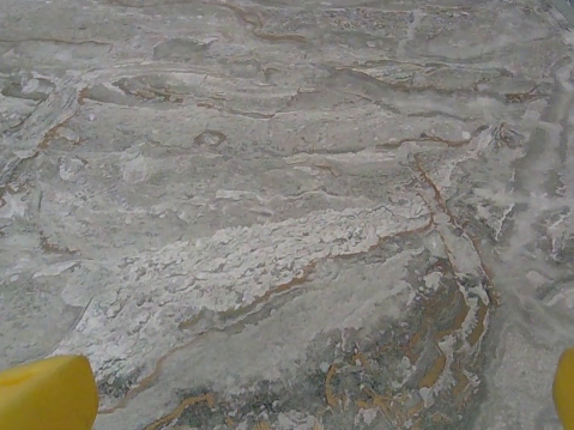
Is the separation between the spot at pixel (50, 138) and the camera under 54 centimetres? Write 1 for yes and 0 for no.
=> 1
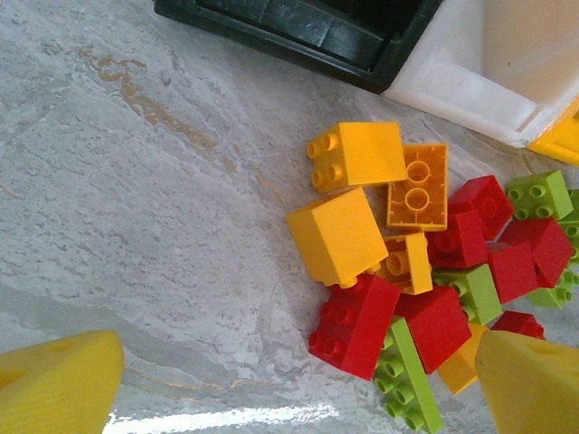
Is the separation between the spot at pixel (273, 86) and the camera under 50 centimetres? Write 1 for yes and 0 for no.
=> 1
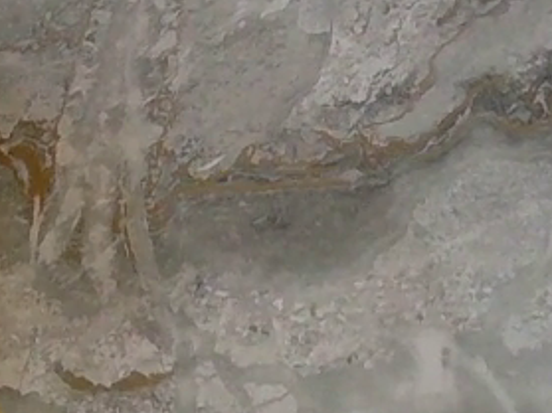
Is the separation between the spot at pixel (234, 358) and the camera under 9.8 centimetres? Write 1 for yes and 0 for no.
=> 0
